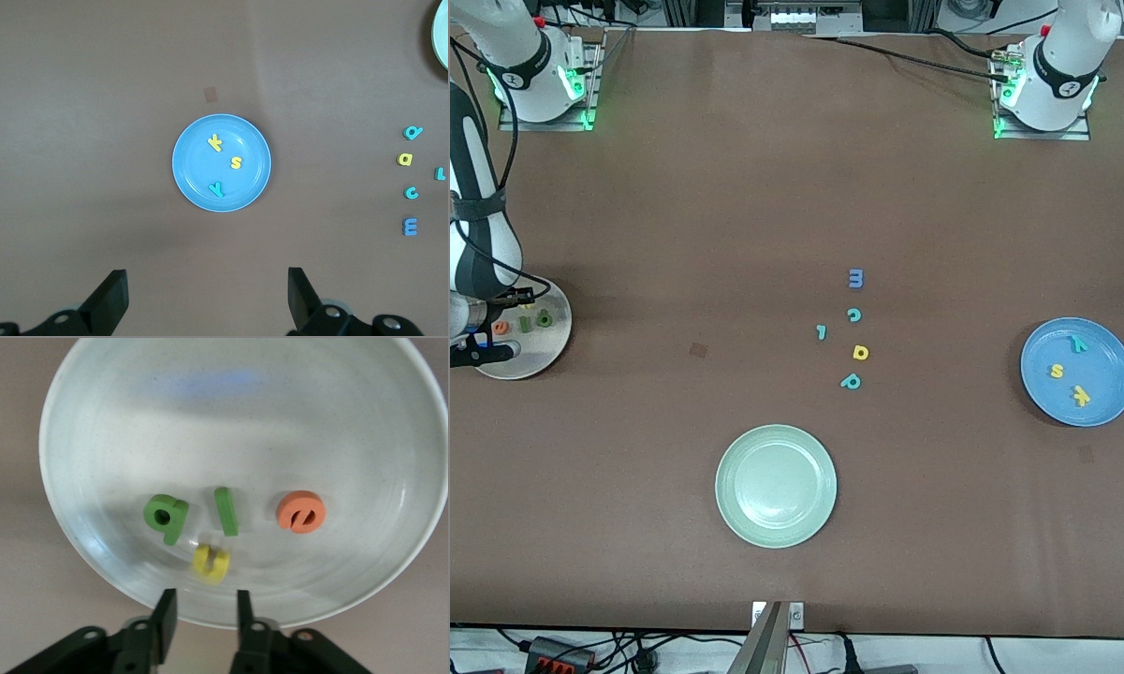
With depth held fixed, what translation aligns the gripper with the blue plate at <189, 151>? left 7 centimetres; up 7 centimetres
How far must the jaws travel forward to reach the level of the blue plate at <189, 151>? 40 centimetres
